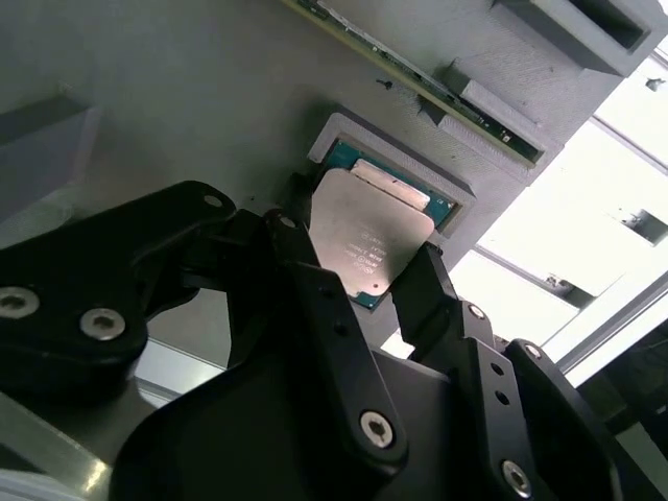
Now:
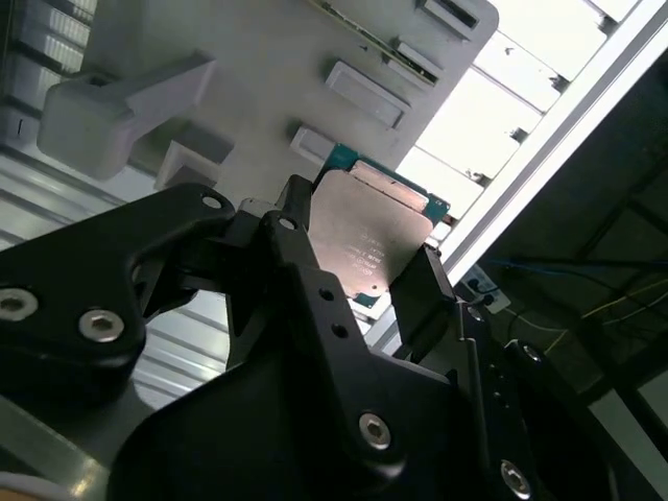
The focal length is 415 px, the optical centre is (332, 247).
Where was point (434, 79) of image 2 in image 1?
[527, 150]
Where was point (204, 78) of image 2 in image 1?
[84, 141]
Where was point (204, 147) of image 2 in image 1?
hidden
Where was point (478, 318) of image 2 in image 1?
on the gripper
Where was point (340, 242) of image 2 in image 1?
moved
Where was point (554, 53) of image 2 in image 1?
out of view
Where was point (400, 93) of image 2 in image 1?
[450, 165]
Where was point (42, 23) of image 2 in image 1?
out of view
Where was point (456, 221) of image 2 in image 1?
hidden
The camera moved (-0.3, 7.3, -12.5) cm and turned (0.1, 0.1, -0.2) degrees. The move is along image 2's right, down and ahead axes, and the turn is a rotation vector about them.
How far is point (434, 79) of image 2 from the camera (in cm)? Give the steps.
In image 1: (527, 150)
Lens distortion: small
With the camera's turn undone = (527, 150) rotated by (-0.1, -0.1, 0.2) degrees = (526, 152)
Parallax in x = 526 - 434 = 92 px
Pixels from centre = 526 - 332 = 194 px
Depth = (focal length * move right - pixels from centre * move ahead) / parallax = (415 * (-0.3) - 194 * (-12.5)) / 92 = (-124.5 - (-2425)) / 92 = 2300.5 / 92 = 25.0 cm
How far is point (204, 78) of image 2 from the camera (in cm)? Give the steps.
In image 1: (84, 141)
Lens distortion: small
With the camera's turn undone = (84, 141) rotated by (-0.1, -0.1, 0.2) degrees = (83, 141)
Parallax in x = 83 - 204 = -121 px
Pixels from centre = 83 - 332 = -249 px
Depth = (focal length * move right - pixels from centre * move ahead) / parallax = (415 * (-0.3) - (-249) * (-12.5)) / (-121) = (-124.5 - 3112.5) / (-121) = -3237 / (-121) = 26.8 cm
